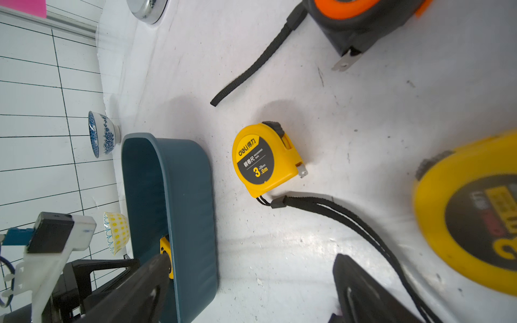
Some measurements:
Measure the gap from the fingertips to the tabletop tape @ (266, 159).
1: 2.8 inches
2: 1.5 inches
1
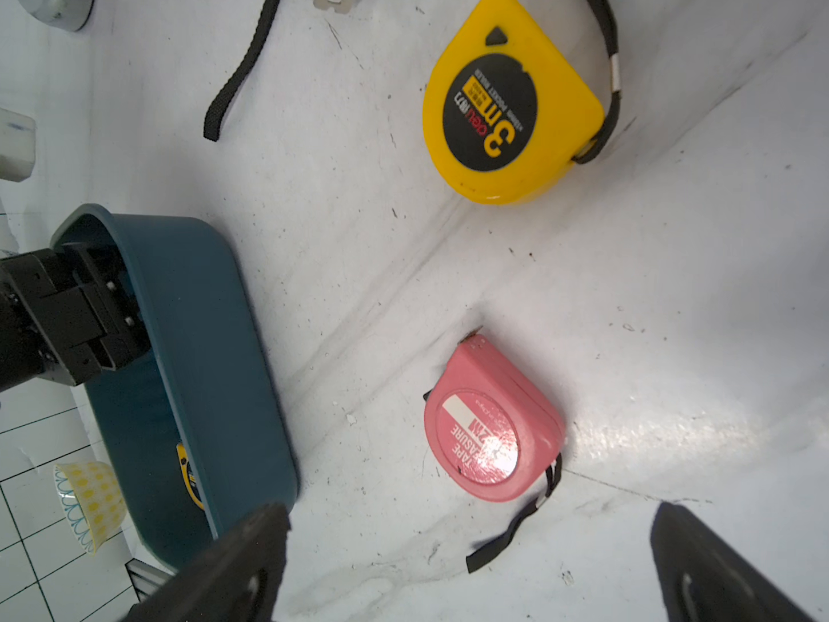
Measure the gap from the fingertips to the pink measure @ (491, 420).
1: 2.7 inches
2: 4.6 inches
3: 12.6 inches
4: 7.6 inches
1
